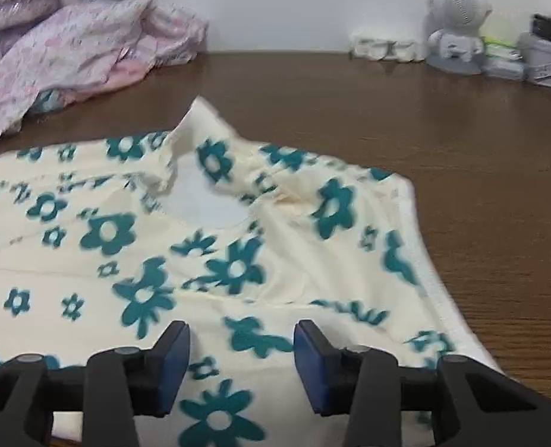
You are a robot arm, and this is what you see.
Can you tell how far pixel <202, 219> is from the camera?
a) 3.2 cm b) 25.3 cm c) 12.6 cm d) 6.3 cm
b

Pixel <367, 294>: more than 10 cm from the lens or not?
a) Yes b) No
a

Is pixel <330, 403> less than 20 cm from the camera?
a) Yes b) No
a

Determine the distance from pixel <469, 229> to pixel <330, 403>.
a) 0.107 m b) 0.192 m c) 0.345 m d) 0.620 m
b

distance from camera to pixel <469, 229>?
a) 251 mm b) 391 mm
a

